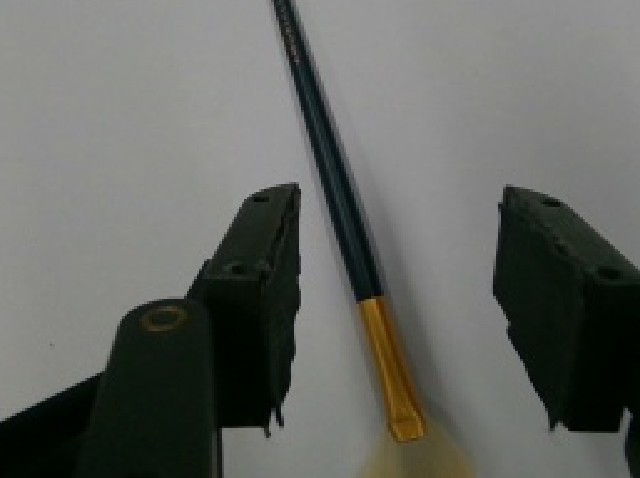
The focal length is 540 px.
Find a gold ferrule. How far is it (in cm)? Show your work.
Pixel: (407, 421)
Opposite edges: (375, 297), (411, 439)
Span in the image = √((411 − 375)² + (439 − 297)²) = 146 px
Real span ≈ 3.6 cm
Depth = focal length × real span ÷ span in the image = 540 × 3.6 ÷ 146 = 13.3 cm
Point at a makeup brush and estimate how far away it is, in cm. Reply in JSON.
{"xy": [417, 456], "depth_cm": 13.6}
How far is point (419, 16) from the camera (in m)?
0.174
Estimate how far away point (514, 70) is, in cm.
16.8
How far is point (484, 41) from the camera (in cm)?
17.1
